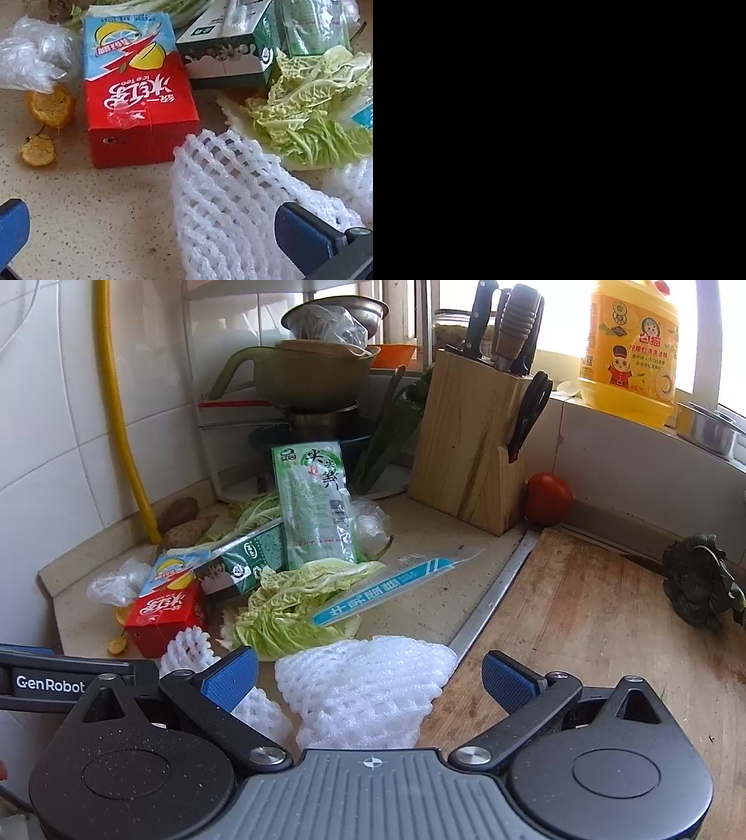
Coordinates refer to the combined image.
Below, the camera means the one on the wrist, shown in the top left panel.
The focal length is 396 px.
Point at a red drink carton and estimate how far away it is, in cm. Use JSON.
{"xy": [133, 96], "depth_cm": 23.8}
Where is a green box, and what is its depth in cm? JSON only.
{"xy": [230, 43], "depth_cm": 23.2}
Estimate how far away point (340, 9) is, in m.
0.290
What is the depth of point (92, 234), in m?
0.219
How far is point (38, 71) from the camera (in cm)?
25.3
